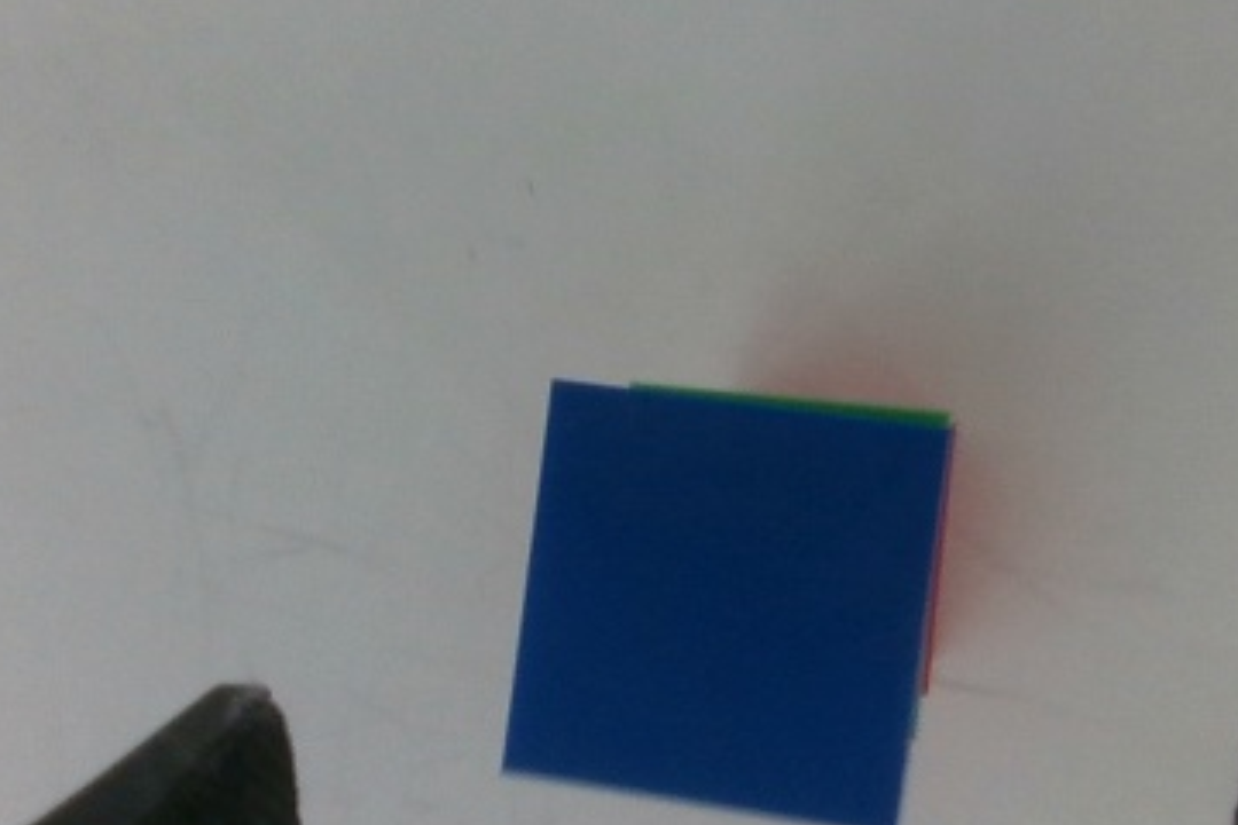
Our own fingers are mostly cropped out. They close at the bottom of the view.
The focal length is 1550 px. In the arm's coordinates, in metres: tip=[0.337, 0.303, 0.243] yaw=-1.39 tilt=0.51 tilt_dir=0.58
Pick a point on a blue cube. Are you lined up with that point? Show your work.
Blue cube: at (720, 599)
Where the gripper would land: (867, 708)
Offset right in the image ≈ -0.018 m
Offset up in the image ≈ 0.013 m
Image right, in the arm's axes = (cos(yaw), sin(yaw)) = (cos(-1.39), sin(-1.39)) = (0.180, -0.984)
Image up, in the arm's axes = (-sin(yaw), cos(yaw)) = (0.984, 0.180)
Move = offset right * image right + offset up * image up = -0.018 * (0.180, -0.984) + 0.013 * (0.984, 0.180) = (0.010, 0.020) m
Goal = tip + move = (0.337, 0.303) + (0.010, 0.020) = (0.347, 0.323) m
Length of the move = sqrt(0.010^2 + 0.020^2) = 0.022 m
Lined up (within 0.02 m)? 0.022 >= 0.02, so no
